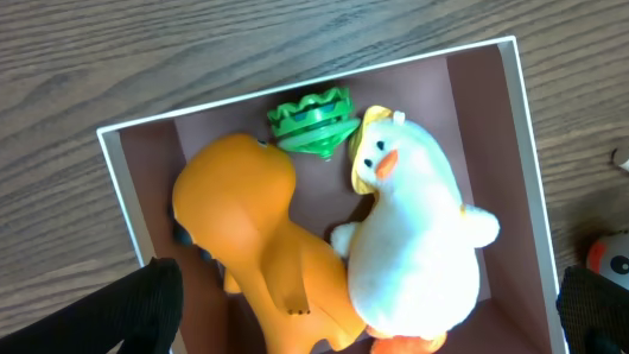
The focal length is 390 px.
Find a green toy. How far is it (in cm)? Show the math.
Location: (309, 125)
Endpoints: (305, 96), (327, 158)
Span in the image = sqrt((327 - 305)^2 + (158 - 96)^2) = 66 px
Physical span: about 3.9 cm
Distance = focal length * physical span / span in the image = 390 * 3.9 / 66 = 23.0 cm
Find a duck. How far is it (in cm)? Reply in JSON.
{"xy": [414, 236], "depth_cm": 20.5}
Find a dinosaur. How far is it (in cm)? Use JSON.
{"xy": [248, 236], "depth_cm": 20.1}
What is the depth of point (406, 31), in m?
0.265
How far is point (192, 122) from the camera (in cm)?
24.7
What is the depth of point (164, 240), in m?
0.189
